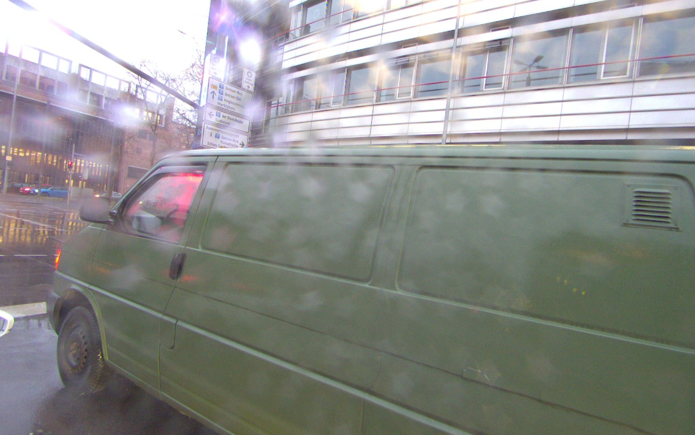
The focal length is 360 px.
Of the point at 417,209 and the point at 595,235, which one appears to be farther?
the point at 417,209

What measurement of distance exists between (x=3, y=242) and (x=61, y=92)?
35.7m

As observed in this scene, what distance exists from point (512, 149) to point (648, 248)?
0.55 m

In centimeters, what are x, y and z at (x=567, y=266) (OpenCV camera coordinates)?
(74, 13, 121)

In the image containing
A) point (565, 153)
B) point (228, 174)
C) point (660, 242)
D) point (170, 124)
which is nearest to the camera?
point (660, 242)

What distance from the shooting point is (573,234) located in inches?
44.8

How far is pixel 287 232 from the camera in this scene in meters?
1.63

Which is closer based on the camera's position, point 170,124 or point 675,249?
point 675,249

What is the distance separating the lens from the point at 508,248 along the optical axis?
1272 mm

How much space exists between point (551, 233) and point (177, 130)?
16.4 metres

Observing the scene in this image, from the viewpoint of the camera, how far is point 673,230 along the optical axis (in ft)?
3.38

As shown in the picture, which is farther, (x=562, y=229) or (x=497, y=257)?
(x=497, y=257)

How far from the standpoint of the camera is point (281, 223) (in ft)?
5.49

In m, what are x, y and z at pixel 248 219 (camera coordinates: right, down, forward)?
(-0.54, -0.04, 1.93)

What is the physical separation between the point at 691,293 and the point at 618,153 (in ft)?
1.50

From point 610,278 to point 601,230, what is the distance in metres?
0.24

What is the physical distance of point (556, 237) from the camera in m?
1.14

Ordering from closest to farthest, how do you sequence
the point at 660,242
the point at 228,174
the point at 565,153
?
1. the point at 660,242
2. the point at 565,153
3. the point at 228,174

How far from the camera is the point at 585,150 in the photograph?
1283 millimetres

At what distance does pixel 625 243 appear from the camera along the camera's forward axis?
41.1 inches

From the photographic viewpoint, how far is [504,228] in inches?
47.0

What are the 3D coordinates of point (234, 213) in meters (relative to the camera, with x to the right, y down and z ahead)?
(-0.65, -0.08, 2.03)

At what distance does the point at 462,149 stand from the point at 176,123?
52.3 ft
